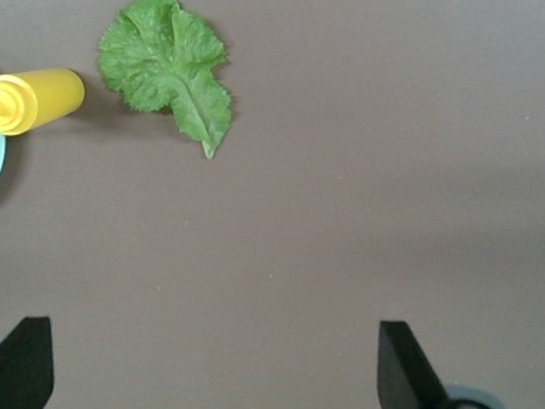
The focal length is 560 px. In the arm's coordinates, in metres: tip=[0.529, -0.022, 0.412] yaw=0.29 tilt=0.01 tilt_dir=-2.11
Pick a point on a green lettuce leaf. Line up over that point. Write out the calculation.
Green lettuce leaf: pixel (159, 49)
Where the gripper would land: (246, 140)
Offset right in the picture ≈ -0.083 m
Offset up in the picture ≈ 0.095 m
Picture right, in the arm's axes = (cos(yaw), sin(yaw)) = (cos(0.29), sin(0.29)) = (0.958, 0.286)
Picture up, in the arm's axes = (-sin(yaw), cos(yaw)) = (-0.286, 0.958)
Move = offset right × picture right + offset up × picture up = -0.083 × (0.958, 0.286) + 0.095 × (-0.286, 0.958) = (-0.107, 0.067) m
New position = tip + move = (0.529, -0.022) + (-0.107, 0.067) = (0.422, 0.045) m
Distance to move = √((-0.107)² + 0.067²) = 0.126 m
Lined up before the move (within 0.02 m)? 0.126 ≥ 0.02, so no
